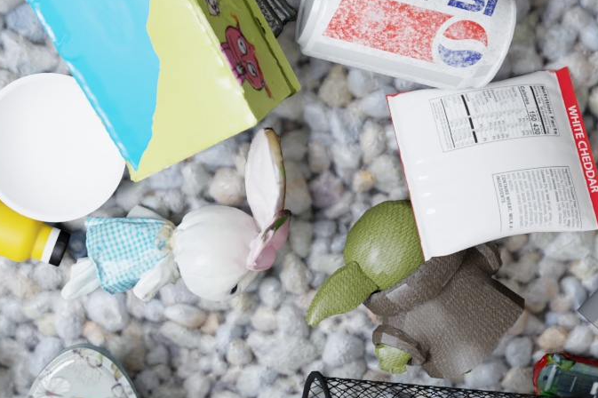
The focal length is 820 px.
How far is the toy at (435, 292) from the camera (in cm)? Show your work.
Edge pixels: (347, 233), (514, 326)
True span ≈ 14.8 cm
Span in the image = √((514 - 347)² + (326 - 233)²) = 191 px
Distance = focal length · true span / span in the image = 820 · 14.8 / 191 = 63.5 cm
